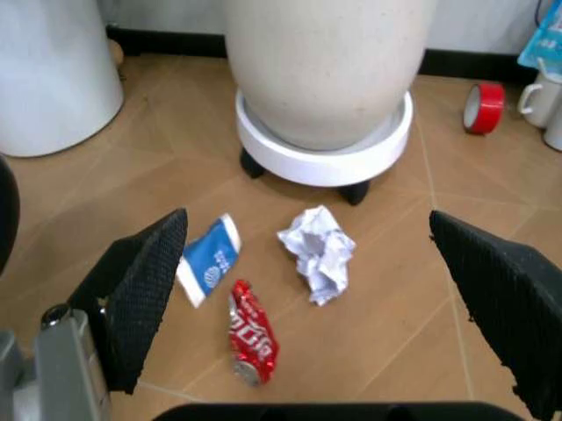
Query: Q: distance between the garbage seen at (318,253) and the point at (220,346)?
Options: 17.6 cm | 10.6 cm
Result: 17.6 cm
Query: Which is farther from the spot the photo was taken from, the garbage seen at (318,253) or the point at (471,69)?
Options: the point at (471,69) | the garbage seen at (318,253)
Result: the point at (471,69)
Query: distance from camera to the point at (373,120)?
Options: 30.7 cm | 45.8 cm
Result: 45.8 cm
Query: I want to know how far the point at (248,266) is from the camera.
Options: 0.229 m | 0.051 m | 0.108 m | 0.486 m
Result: 0.486 m
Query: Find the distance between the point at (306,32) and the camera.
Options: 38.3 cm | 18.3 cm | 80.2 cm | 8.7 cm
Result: 38.3 cm
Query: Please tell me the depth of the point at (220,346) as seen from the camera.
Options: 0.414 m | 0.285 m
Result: 0.414 m
